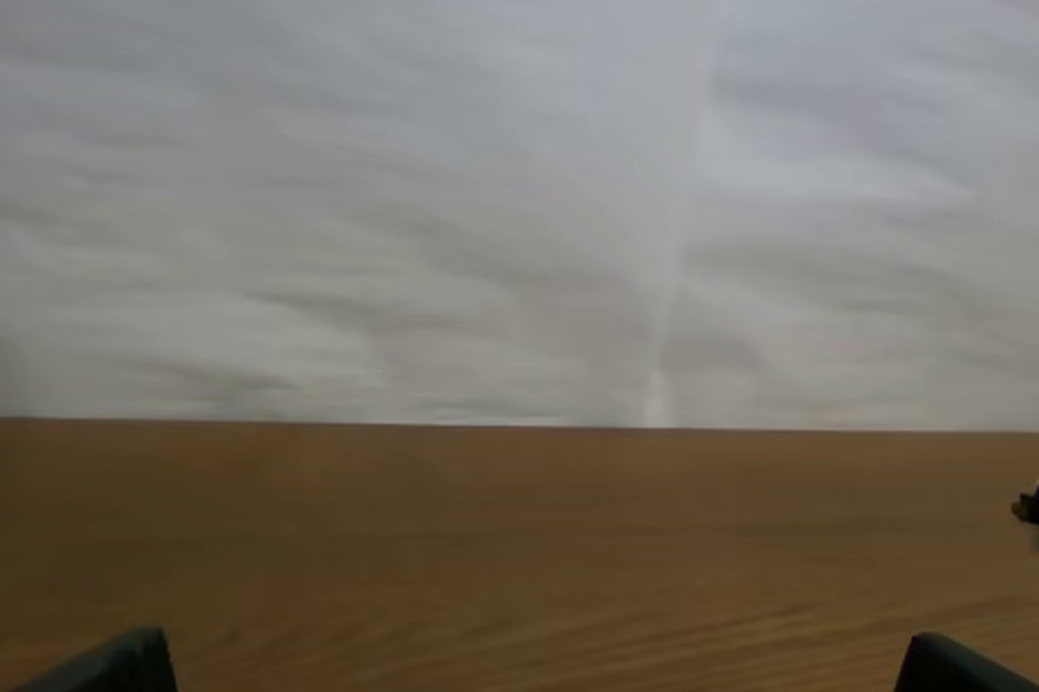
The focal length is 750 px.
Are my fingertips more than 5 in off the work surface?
yes

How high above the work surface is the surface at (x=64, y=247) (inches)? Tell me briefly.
Its height is 5.6 in.

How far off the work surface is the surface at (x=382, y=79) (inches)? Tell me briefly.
It's 11.1 in up.

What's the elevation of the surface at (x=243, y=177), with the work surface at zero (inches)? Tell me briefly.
It's 8.0 in up.

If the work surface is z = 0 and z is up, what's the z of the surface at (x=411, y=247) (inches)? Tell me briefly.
It's 6.2 in up.

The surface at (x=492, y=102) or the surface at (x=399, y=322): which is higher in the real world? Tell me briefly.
The surface at (x=492, y=102) is higher.

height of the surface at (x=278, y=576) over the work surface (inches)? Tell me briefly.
It's 0.0 in up.

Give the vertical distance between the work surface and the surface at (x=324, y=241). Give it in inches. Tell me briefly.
It's 6.3 in up.

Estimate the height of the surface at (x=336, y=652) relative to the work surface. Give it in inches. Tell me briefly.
It's 0.0 in up.

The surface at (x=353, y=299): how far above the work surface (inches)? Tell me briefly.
Its height is 4.4 in.

